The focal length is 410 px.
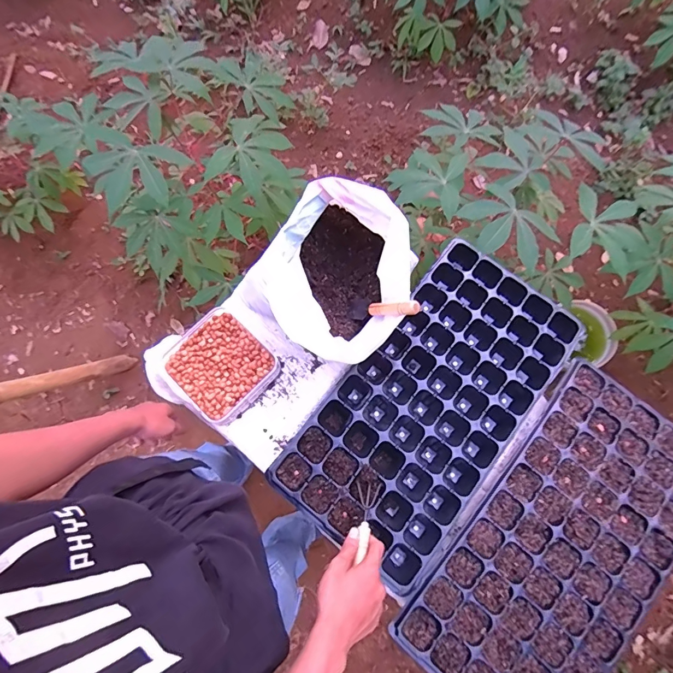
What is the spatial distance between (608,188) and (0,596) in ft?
5.957

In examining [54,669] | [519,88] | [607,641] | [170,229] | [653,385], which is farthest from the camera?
[519,88]

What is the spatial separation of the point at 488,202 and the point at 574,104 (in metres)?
1.160

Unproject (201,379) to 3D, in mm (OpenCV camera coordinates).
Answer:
(-224, 71, 688)

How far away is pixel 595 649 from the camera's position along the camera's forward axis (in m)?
0.590

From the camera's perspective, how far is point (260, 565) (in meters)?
0.524

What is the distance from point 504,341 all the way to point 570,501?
10.43 inches

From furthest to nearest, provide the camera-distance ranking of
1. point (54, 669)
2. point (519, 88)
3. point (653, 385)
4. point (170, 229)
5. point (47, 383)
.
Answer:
1. point (519, 88)
2. point (653, 385)
3. point (47, 383)
4. point (170, 229)
5. point (54, 669)

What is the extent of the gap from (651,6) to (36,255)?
2.461 meters

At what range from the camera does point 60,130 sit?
0.918 metres

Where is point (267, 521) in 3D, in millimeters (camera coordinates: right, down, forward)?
(-229, 613, 1375)

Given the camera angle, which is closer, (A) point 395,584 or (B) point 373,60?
(A) point 395,584

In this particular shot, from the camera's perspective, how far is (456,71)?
166.6 centimetres

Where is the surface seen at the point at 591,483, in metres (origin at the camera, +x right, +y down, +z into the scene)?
(0.396, 0.228, 0.644)

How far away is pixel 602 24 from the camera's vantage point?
5.399 ft

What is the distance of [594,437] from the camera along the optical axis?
662 mm

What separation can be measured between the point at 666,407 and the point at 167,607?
1.608m

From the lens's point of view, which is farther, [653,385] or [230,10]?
[230,10]

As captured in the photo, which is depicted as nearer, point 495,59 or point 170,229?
point 170,229

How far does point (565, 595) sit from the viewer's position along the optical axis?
604 millimetres

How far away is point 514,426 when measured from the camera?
0.666 meters

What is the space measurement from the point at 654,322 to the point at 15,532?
1335 mm

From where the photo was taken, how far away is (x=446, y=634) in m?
0.596
